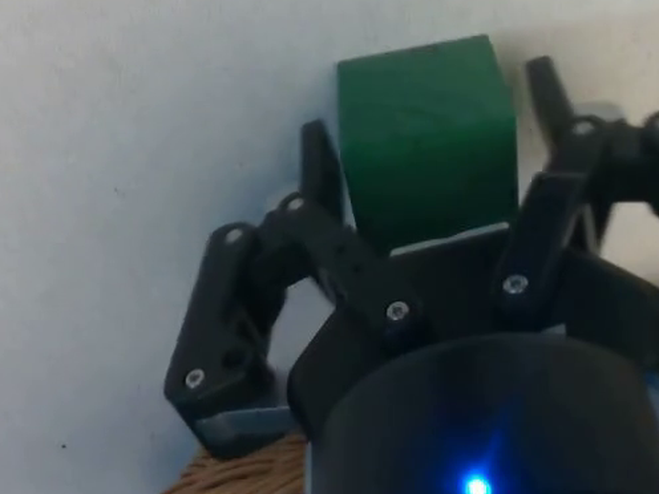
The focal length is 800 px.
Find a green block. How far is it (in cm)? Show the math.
Position in the image: (427, 113)
Endpoints: (343, 160), (515, 126)
Apparent span = √((515 − 343)² + (160 − 126)²) = 175 px
Real span ≈ 4.9 cm
Depth = focal length × real span / apparent span = 800 × 4.9 / 175 = 22.4 cm
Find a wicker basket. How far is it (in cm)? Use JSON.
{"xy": [253, 493], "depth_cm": 29.7}
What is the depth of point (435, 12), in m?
0.252
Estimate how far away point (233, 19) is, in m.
0.253
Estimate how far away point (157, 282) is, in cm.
32.1
